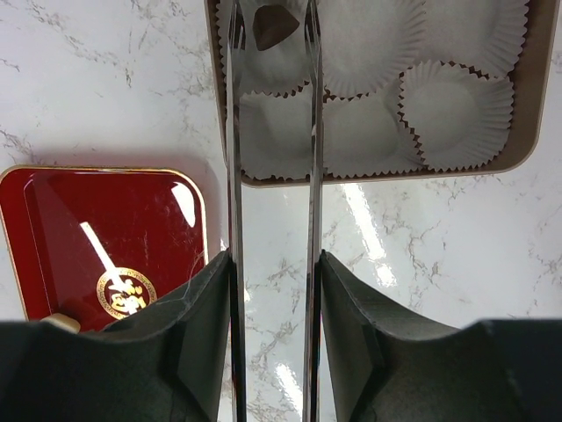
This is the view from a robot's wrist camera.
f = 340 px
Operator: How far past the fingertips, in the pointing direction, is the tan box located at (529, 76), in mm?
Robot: ~106 millimeters
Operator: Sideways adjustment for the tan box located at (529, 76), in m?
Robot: 0.149 meters to the right
